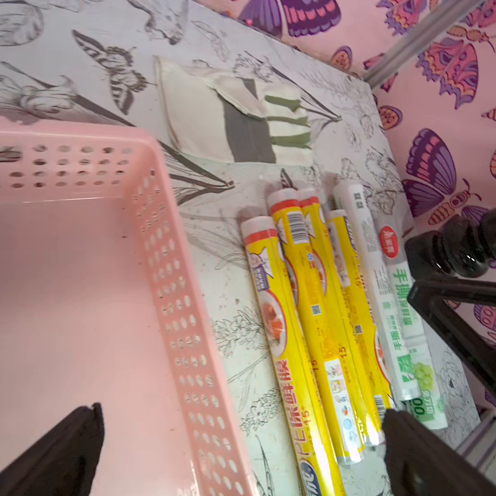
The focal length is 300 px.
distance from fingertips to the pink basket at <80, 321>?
0.202 metres
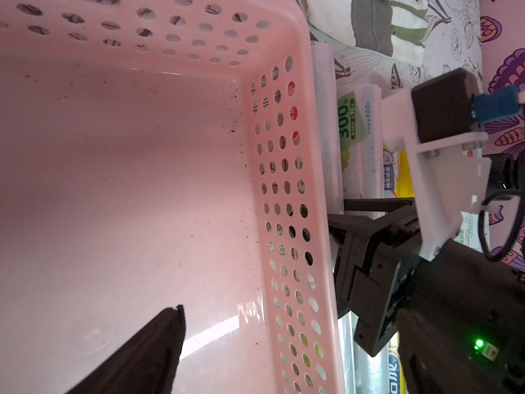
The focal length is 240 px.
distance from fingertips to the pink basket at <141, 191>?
0.128 metres
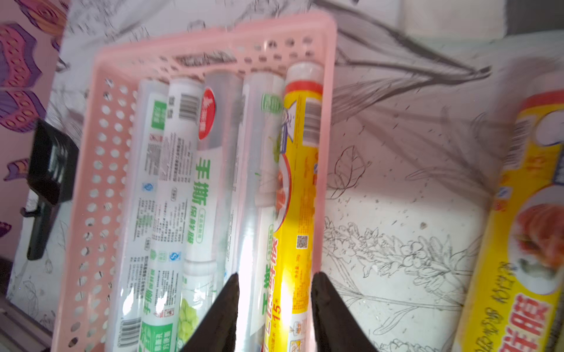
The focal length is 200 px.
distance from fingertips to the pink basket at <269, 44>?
0.173 metres
